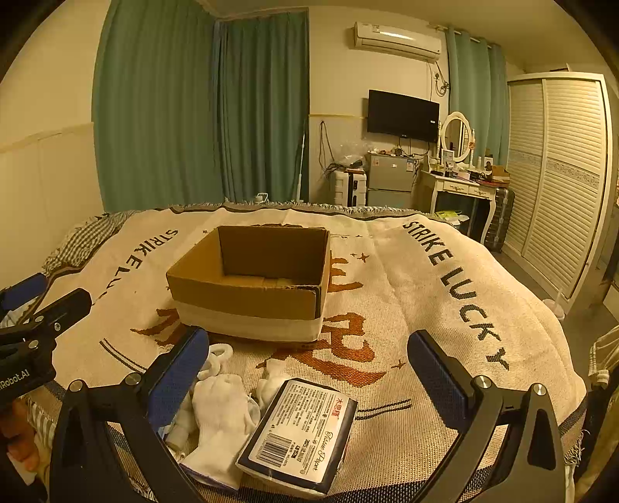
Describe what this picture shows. A gripper reaches over a bed with a patterned cream blanket, where an open brown box, a smaller printed box and some white items lie, with green curtains, a TV and a wardrobe in the room behind.
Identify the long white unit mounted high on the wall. It is an air conditioner.
Say the depth of the cream blanket at pixel (444, 310). about 0.310 meters
How far into the scene is the spot at pixel (221, 422), counting from the camera? about 0.182 meters
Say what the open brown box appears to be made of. It appears to be made of cardboard.
